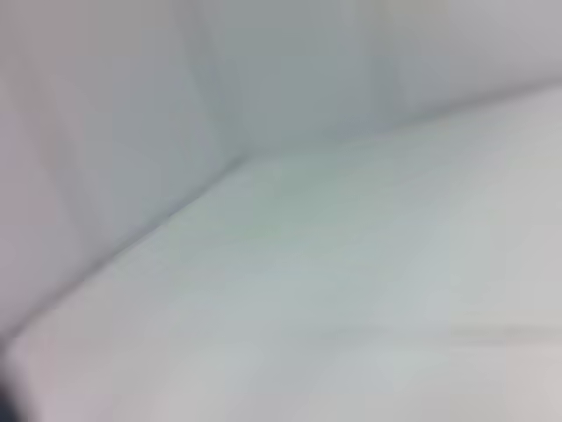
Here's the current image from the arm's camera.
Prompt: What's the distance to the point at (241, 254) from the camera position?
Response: 0.67 m.

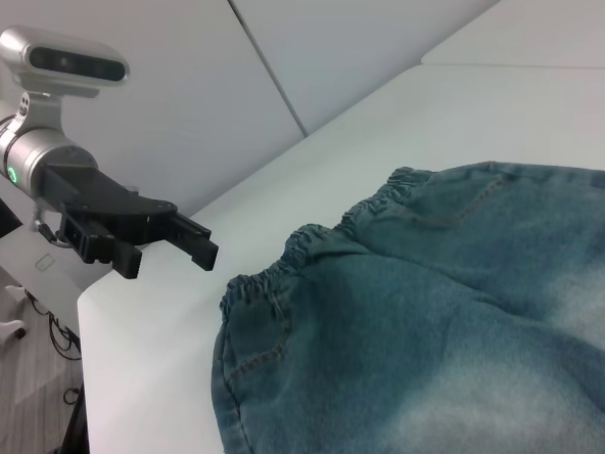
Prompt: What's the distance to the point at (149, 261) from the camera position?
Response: 0.83 m.

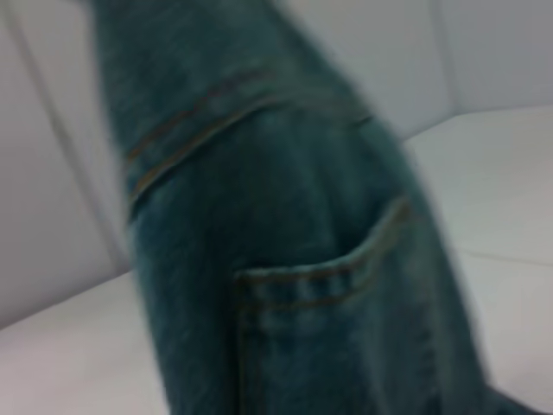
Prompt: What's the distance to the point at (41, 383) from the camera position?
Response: 0.47 m.

